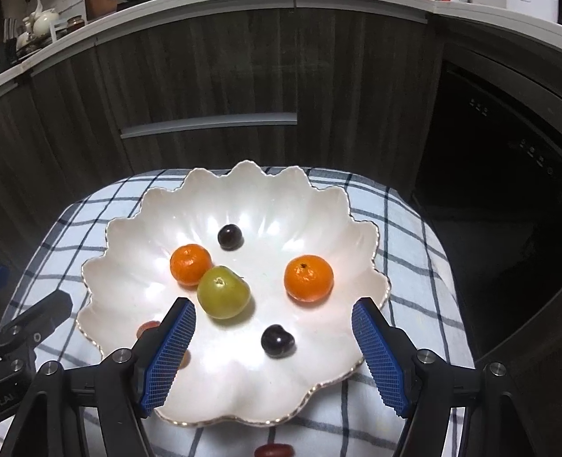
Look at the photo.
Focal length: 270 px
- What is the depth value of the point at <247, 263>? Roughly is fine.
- 29 centimeters
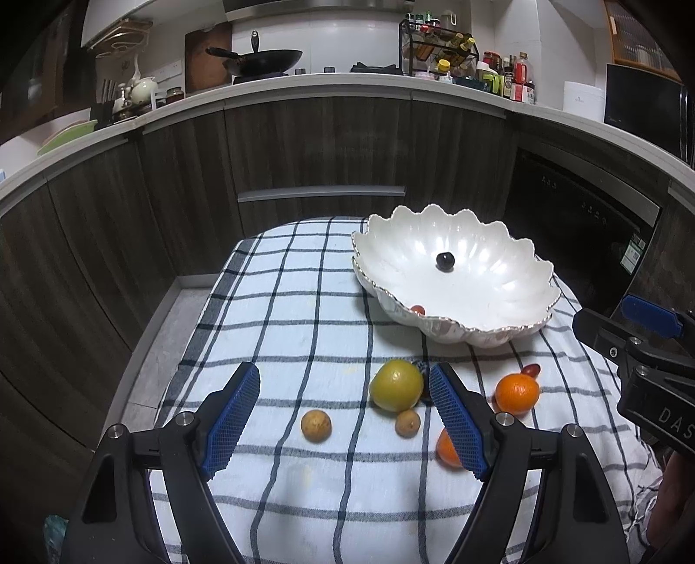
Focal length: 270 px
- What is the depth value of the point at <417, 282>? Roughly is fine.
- 36 centimeters
